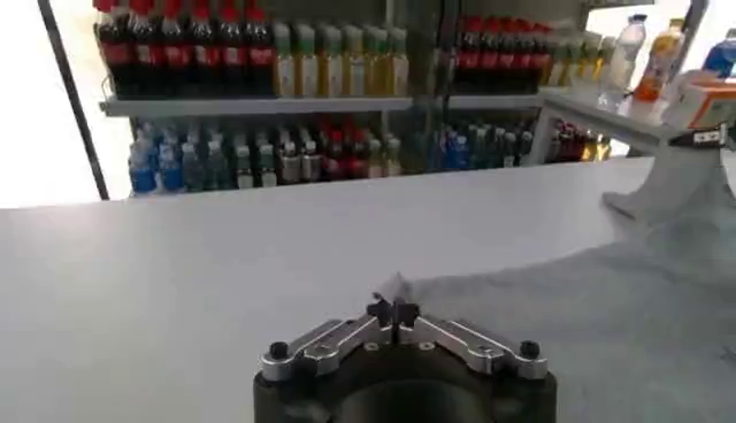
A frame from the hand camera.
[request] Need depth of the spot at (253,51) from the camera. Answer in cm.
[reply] 105.5 centimetres
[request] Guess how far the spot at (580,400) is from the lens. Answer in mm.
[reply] 223 millimetres
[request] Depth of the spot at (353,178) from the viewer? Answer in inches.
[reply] 51.3 inches
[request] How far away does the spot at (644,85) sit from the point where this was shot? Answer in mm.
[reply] 1089 millimetres
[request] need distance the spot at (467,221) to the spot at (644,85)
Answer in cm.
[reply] 103.6 centimetres
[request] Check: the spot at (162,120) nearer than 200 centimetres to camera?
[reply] yes
